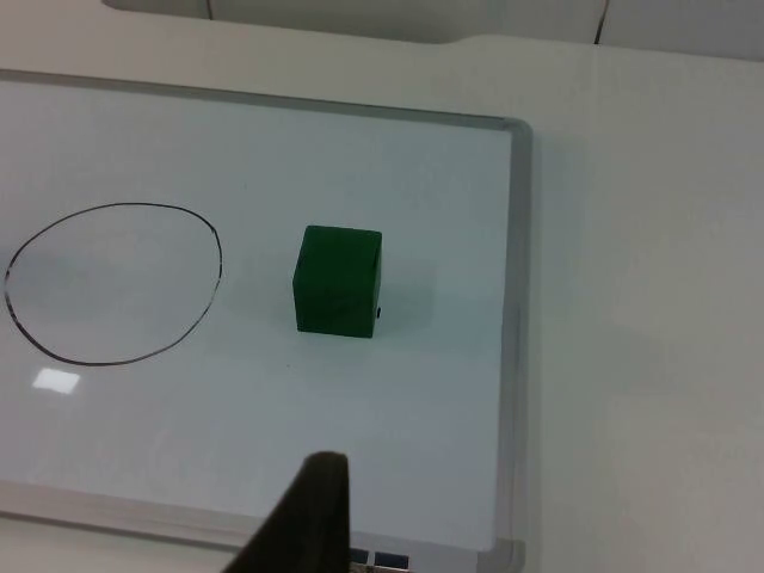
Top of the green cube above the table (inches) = 2.2
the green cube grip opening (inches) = 2.0
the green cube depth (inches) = 17.0
